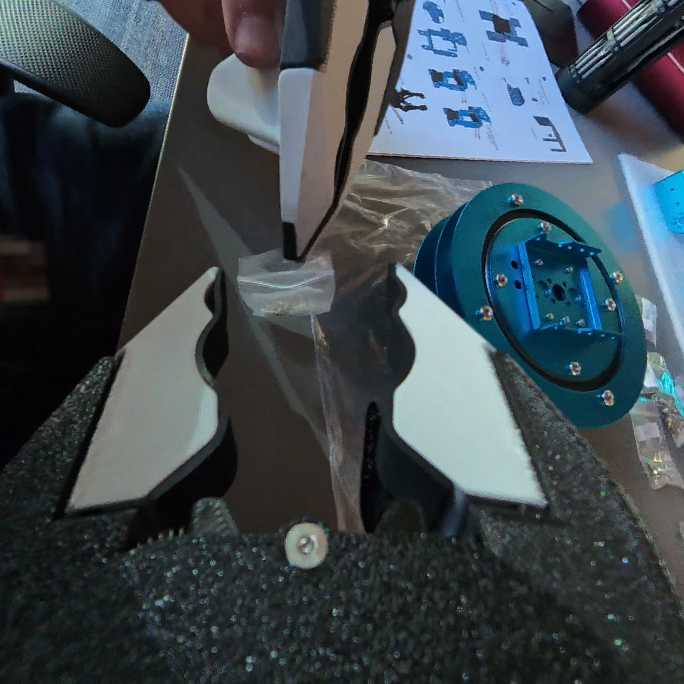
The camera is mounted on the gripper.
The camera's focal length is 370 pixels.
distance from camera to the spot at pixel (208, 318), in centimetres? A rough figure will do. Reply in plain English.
The camera is 10 centimetres from the spot at pixel (208, 318).
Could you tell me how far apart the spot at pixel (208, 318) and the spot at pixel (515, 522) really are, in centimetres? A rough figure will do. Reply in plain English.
Best guess: 8 centimetres.
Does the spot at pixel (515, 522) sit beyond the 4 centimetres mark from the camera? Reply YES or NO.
YES
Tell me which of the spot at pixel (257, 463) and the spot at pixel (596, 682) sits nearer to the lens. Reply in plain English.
The spot at pixel (596, 682).
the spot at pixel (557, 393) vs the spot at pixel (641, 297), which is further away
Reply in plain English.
I'd go with the spot at pixel (641, 297).
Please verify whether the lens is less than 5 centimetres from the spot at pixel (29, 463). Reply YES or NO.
NO
